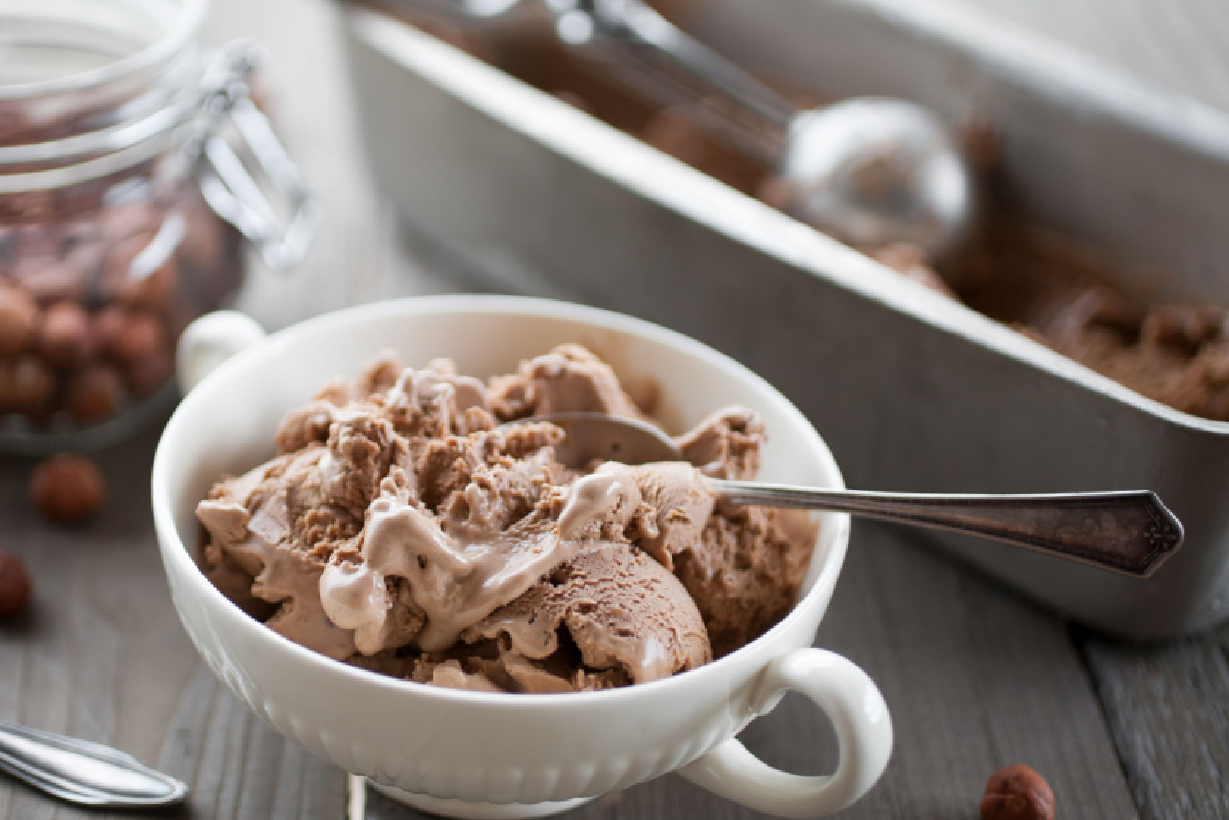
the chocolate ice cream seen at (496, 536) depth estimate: 11 inches.
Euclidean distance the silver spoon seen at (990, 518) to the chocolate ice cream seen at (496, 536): 3 inches.
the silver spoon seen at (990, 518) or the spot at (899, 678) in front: The silver spoon seen at (990, 518).
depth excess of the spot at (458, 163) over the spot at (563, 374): 5 inches.
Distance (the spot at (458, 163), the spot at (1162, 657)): 8 inches.
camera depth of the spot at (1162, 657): 14 inches.
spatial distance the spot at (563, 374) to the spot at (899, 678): 4 inches.
